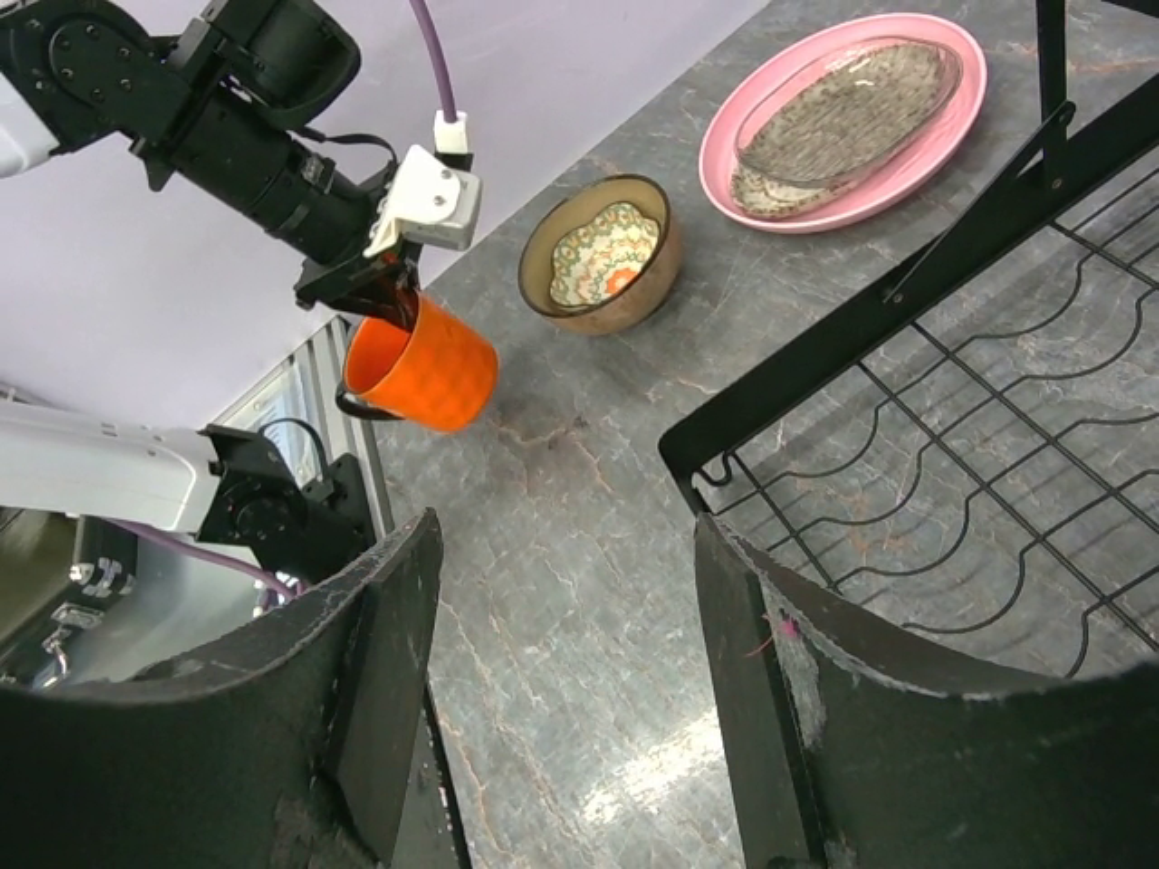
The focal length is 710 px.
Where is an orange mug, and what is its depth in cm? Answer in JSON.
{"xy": [431, 375], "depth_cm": 50.5}
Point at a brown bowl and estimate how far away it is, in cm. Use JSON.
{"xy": [613, 315], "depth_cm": 50.6}
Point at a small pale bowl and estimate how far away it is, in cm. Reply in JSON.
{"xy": [602, 257], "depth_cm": 57.6}
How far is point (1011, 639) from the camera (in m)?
0.333
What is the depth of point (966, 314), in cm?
41.7
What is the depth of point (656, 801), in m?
0.386
